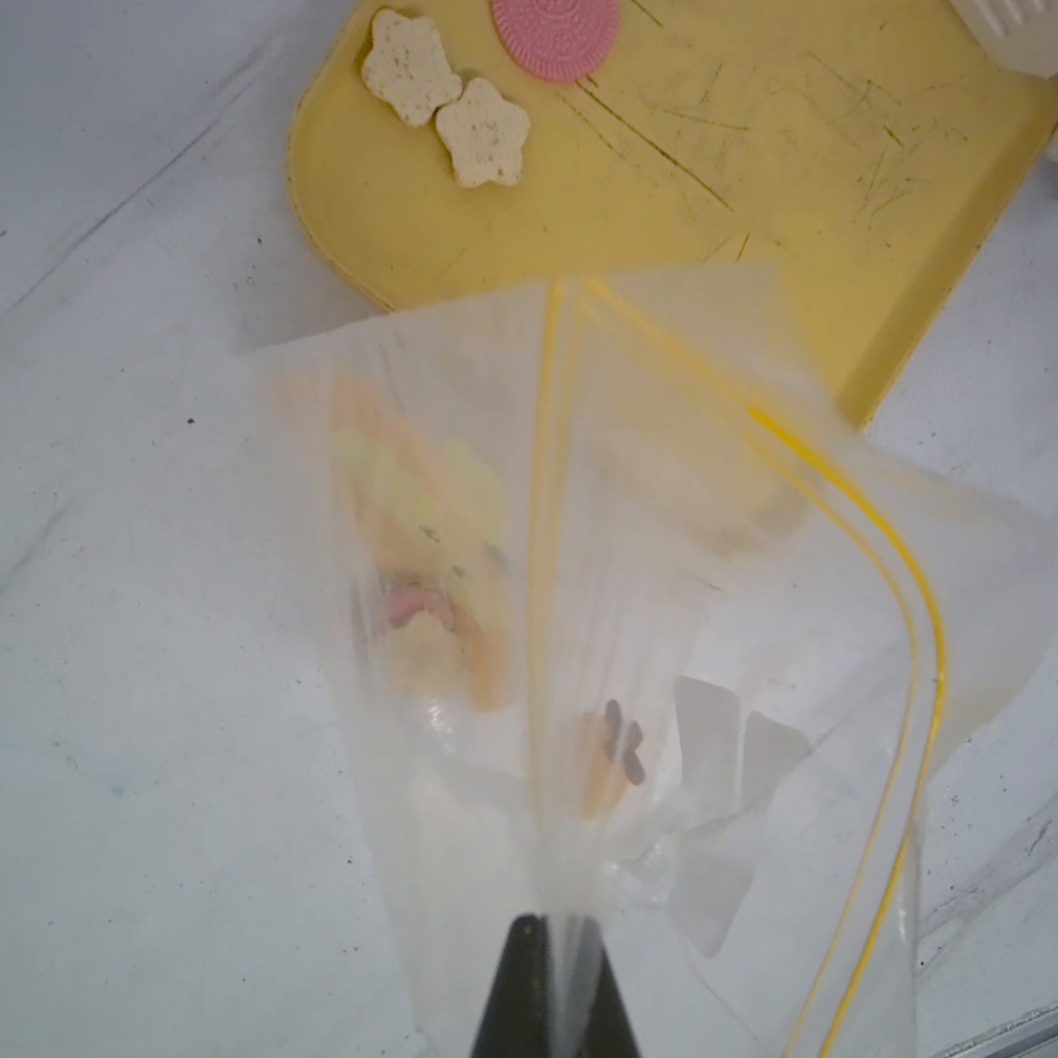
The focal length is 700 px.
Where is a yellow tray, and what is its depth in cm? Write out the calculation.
Pixel: (796, 125)
Edges: (336, 41), (1003, 205)
Size in pixels = √((1003 - 336)² + (205 - 41)²) = 687 px
Physical size ≈ 25.5 cm
Distance from the camera = focal length · physical size / size in pixels = 700 · 25.5 / 687 = 26.0 cm
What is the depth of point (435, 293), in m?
0.237
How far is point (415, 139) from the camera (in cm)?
22.7
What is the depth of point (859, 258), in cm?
27.1
